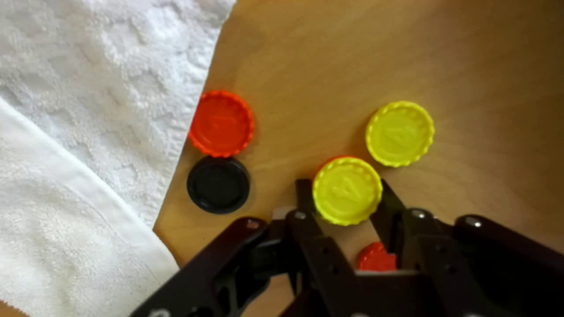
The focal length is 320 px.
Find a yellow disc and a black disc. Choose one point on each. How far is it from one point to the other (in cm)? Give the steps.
Yellow disc: at (400, 130), depth ≈ 15.3 cm
Black disc: at (218, 176), depth ≈ 16.1 cm
Offset in the image plane ≈ 9.1 cm
Depth offset = 16.1 - 15.3 = 0.8 cm
Straight-line distance = √(offset in the image plane² + depth offset²) = √(9.1² + 0.8²) = 9.1 cm
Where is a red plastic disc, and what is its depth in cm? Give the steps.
Position in the image: (222, 129)
Edges: (213, 156), (234, 94)
Apparent size = √((234 - 213)² + (156 - 94)²) = 65 px
True size ≈ 3.2 cm
Distance from the camera = focal length × true size / apparent size = 320 × 3.2 / 65 = 15.8 cm
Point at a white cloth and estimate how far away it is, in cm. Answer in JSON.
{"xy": [106, 58], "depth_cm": 12.0}
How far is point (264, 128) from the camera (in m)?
0.156
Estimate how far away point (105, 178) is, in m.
0.159
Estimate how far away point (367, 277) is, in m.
0.092
